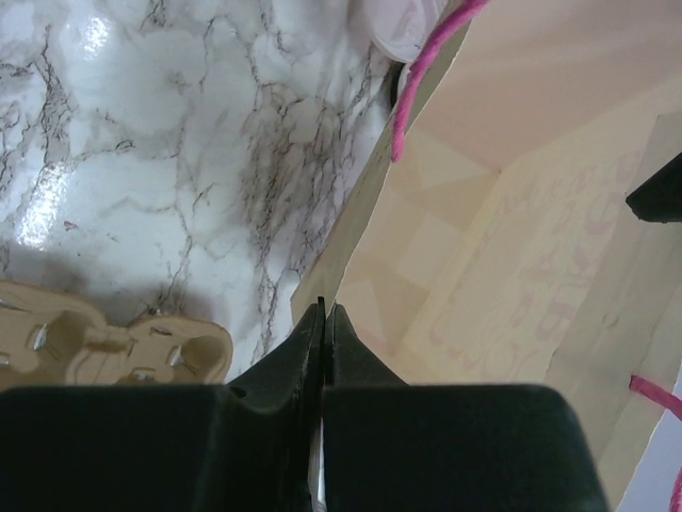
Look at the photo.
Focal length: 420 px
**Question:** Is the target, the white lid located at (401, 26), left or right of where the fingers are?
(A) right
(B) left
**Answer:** (A)

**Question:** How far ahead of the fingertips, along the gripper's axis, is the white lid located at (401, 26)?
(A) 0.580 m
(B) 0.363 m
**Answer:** (B)

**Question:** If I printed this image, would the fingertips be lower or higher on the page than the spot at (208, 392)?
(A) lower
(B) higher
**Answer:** (B)

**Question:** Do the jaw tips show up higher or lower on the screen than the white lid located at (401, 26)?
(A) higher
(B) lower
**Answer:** (B)

